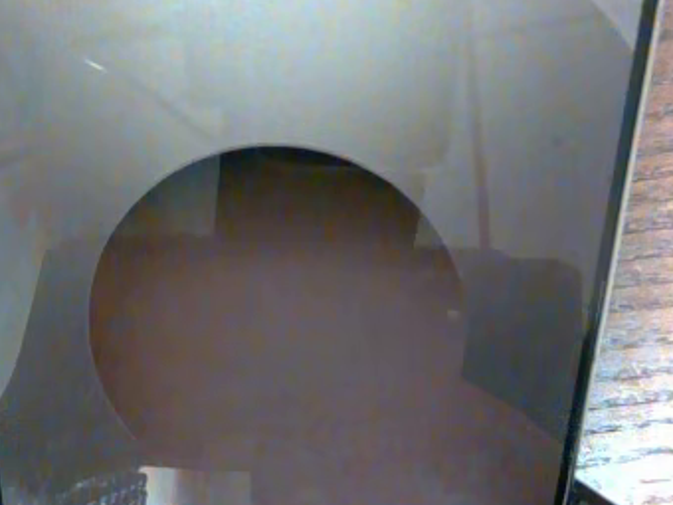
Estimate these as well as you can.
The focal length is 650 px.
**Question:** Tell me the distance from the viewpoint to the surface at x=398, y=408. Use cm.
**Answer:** 8.7

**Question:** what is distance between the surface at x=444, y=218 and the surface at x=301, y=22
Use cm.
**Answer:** 2.9

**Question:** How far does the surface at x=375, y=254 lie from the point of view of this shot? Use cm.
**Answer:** 8.2

